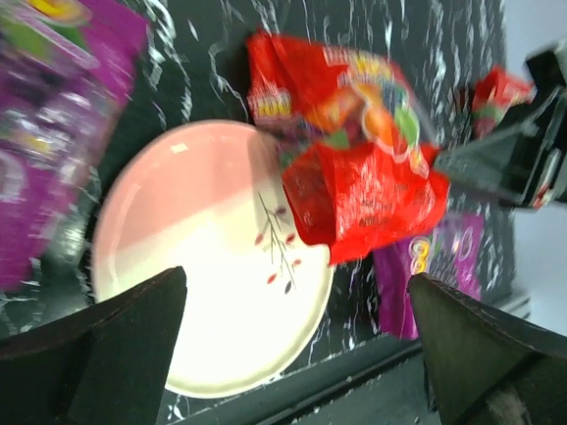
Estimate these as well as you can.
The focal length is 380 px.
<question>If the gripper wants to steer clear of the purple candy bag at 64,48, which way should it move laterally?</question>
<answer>Right</answer>
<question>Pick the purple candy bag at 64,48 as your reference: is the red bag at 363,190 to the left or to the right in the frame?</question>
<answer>Right</answer>
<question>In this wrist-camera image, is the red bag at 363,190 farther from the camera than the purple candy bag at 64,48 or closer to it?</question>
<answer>Farther</answer>
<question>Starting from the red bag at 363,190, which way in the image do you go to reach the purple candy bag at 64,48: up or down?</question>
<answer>Up</answer>
